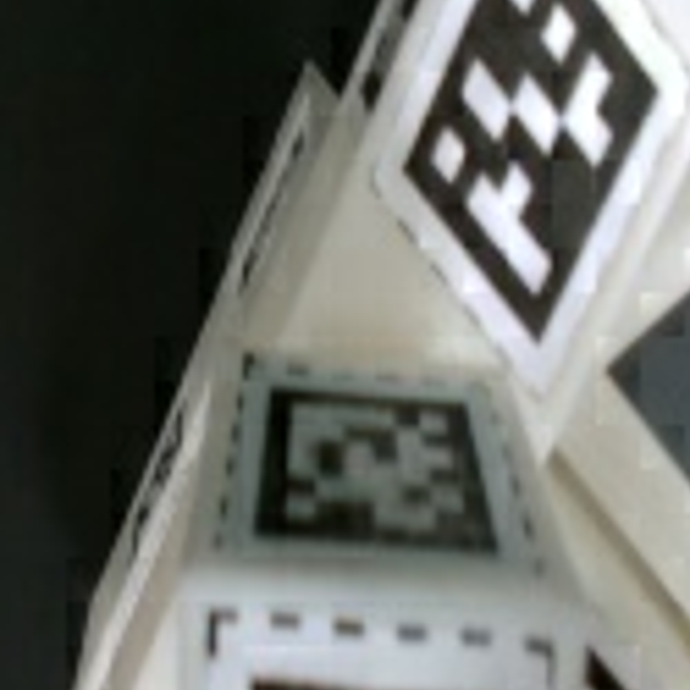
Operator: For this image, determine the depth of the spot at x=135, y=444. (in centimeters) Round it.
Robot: 20 cm.
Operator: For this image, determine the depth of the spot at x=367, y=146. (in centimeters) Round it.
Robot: 10 cm.
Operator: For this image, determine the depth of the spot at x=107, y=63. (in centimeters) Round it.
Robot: 19 cm.
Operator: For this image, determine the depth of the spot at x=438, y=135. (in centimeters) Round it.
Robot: 10 cm.
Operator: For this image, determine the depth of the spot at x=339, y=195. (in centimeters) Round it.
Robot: 10 cm.
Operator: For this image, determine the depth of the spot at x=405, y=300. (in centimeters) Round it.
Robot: 10 cm.
